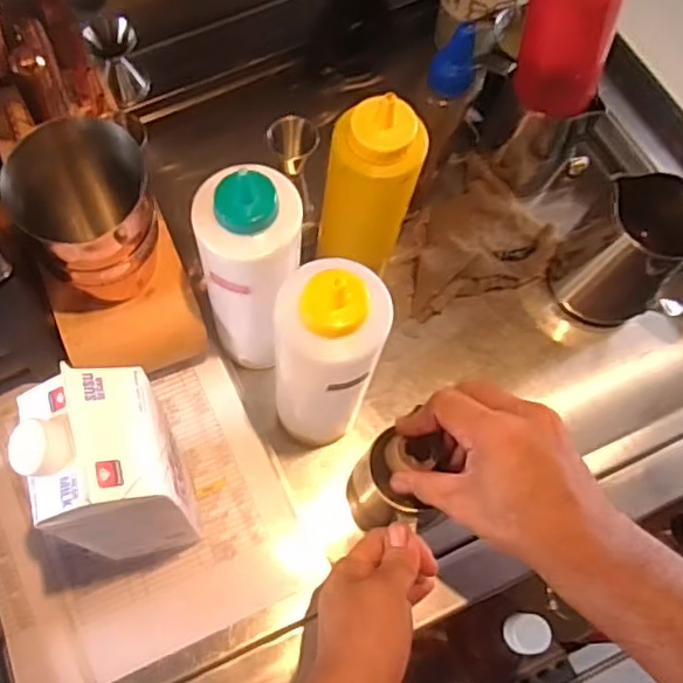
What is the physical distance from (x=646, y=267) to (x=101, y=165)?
1.463 ft

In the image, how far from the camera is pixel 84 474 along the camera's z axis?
31.7 cm

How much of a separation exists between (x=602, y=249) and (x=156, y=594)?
469 mm

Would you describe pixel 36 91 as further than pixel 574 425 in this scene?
No

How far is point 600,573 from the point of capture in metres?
0.395

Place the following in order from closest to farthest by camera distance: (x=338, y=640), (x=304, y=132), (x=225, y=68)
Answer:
(x=338, y=640) → (x=304, y=132) → (x=225, y=68)

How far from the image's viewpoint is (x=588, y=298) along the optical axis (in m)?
0.651

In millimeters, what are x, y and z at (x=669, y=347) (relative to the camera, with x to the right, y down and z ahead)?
(283, 8, 658)

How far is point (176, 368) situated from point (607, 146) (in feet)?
1.462

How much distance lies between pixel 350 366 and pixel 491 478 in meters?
0.105

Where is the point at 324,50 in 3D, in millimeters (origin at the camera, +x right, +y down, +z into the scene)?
(-21, -290, 720)

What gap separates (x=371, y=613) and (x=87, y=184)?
0.321m

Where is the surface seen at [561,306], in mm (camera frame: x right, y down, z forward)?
(194, -29, 664)

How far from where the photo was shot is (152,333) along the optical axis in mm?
523

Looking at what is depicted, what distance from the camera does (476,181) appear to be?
68.5cm

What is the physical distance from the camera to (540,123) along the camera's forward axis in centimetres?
66.2

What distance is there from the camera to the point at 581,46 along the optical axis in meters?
0.541

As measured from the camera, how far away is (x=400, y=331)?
0.632 meters

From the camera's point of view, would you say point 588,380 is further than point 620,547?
Yes

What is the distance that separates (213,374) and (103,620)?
0.698 feet

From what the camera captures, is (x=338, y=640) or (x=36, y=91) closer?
(x=338, y=640)

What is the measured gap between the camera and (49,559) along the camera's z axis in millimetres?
502

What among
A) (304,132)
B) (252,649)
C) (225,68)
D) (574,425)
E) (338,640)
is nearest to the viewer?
(338,640)
